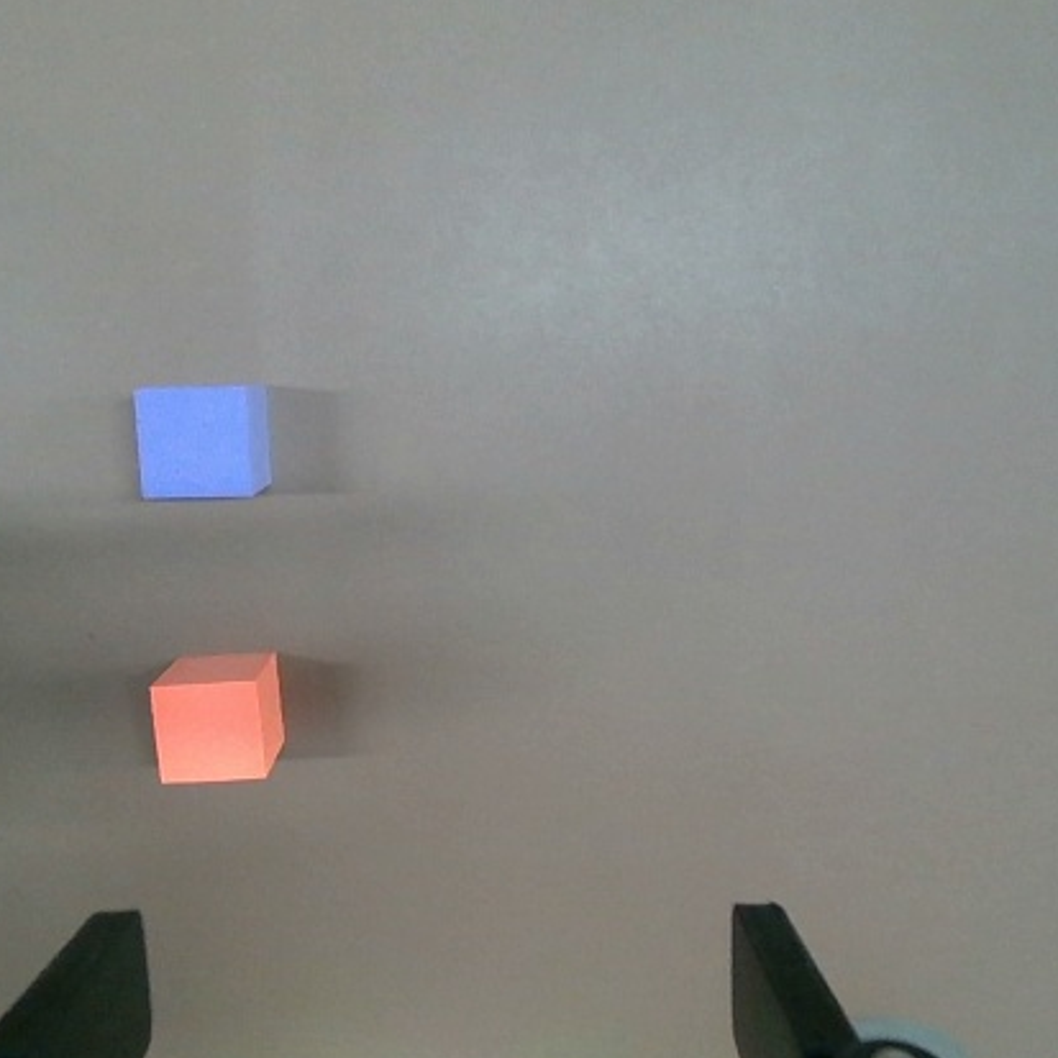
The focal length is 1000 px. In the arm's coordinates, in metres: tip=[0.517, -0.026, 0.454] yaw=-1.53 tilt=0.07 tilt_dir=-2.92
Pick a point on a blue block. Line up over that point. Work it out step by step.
Blue block: at (201, 436)
Going straight down, the gripper lands at: (470, 521)
Offset right in the image ≈ -0.145 m
Offset up in the image ≈ 0.057 m
Image right, in the arm's axes = (cos(yaw), sin(yaw)) = (cos(-1.53), sin(-1.53)) = (0.041, -0.999)
Image up, in the arm's axes = (-sin(yaw), cos(yaw)) = (0.999, 0.041)
Move = offset right × image right + offset up × image up = -0.145 × (0.041, -0.999) + 0.057 × (0.999, 0.041) = (0.051, 0.147) m
New position = tip + move = (0.517, -0.026) + (0.051, 0.147) = (0.568, 0.121) m
Length of the move = √(0.051² + 0.147²) = 0.156 m
Already lined up (within 0.02 m)? 0.156 ≥ 0.02, so no
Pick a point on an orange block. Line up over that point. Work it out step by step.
Orange block: at (219, 705)
Going straight down, the gripper lands at: (470, 521)
Offset right in the image ≈ -0.146 m
Offset up in the image ≈ -0.096 m
Image right, in the arm's axes = (cos(yaw), sin(yaw)) = (cos(-1.53), sin(-1.53)) = (0.041, -0.999)
Image up, in the arm's axes = (-sin(yaw), cos(yaw)) = (0.999, 0.041)
Move = offset right × image right + offset up × image up = -0.146 × (0.041, -0.999) + (-0.096) × (0.999, 0.041) = (-0.102, 0.142) m
New position = tip + move = (0.517, -0.026) + (-0.102, 0.142) = (0.415, 0.116) m
Length of the move = √((-0.102)² + 0.142²) = 0.175 m
Already lined up (within 0.02 m)? 0.175 ≥ 0.02, so no
